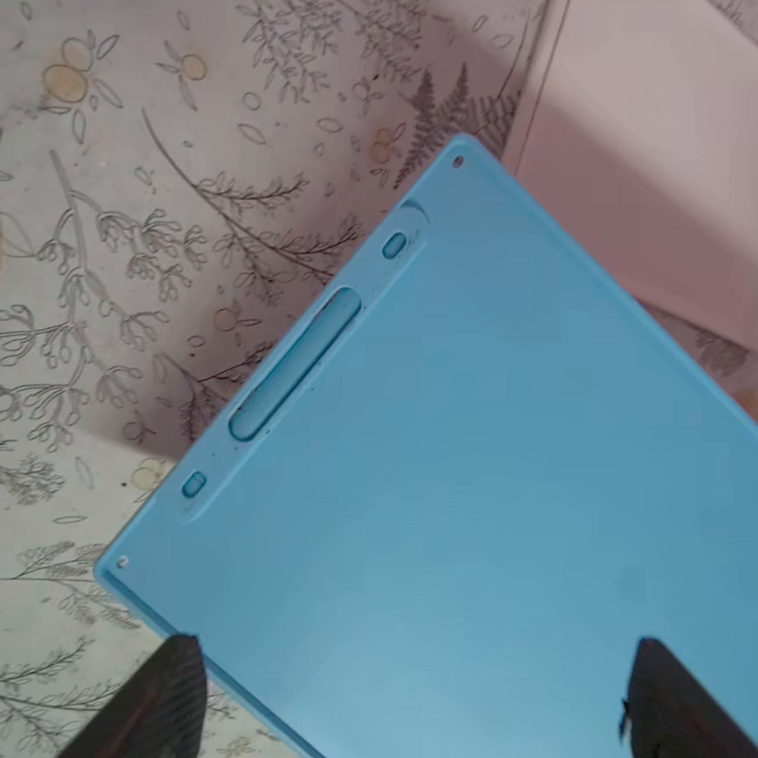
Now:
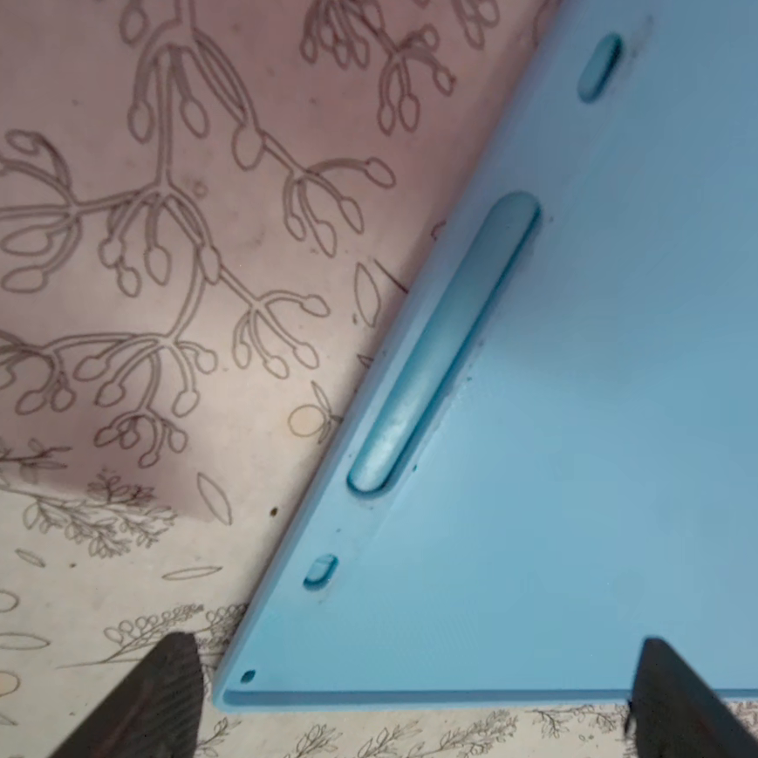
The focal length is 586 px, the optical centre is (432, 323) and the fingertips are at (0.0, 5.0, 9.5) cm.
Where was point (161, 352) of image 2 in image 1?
[63, 393]
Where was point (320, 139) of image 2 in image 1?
[135, 305]
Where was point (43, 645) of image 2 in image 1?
out of view
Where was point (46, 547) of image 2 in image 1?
out of view
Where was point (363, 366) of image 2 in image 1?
[161, 403]
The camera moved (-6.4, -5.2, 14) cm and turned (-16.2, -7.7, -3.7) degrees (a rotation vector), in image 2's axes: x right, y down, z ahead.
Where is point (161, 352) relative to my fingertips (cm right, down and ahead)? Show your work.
In image 1: (63, 393)
Lens distortion: small
With the camera's turn undone = (63, 393) rotated by (16.2, 7.7, 3.7) degrees = (163, 207)
Disparity in y = 207 - 352 = -145 px
Pixels from centre = 207 - 323 = -116 px
Depth = (focal length * move down - pixels from centre * move ahead) / disparity = (586 * (-5.2) - (-116) * 14) / (-145) = (-3047.2 - (-1624)) / (-145) = -1423.2 / (-145) = 9.8 cm
Right of the camera = (x - centre x) * depth / focal length = (161 - 432) * 9.8 / 586 = -4.5 cm
Down from the camera = (y - centre y) * depth / focal length = (352 - 323) * 9.8 / 586 = 0.5 cm
Offset = (right, down, depth) - fingertips = (-4.5, 0.5, 9.8) - (0.0, 5.0, 9.5) = (-4.5, -4.5, 0.3) cm
Between the fingers? no
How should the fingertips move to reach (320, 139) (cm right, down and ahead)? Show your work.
In image 1: (135, 305)
Lens distortion: small
With the camera's turn undone = (135, 305) rotated by (16.2, 7.7, 3.7) degrees = (223, 122)
Disparity in x = 223 - 320 = -97 px
Pixels from centre = 223 - 432 = -209 px
Depth = (focal length * move right - pixels from centre * move ahead) / disparity = (586 * (-6.4) - (-209) * 14) / (-97) = (-3750.4 - (-2926)) / (-97) = -824.4 / (-97) = 8.5 cm
Right of the camera ≈ -1.6 cm
Down from the camera ≈ -2.5 cm
Offset = (right, down, depth) - fingertips = (-1.6, -2.5, 8.5) - (0.0, 5.0, 9.5) = (-1.6, -7.5, -1.0) cm
Between the fingers? no
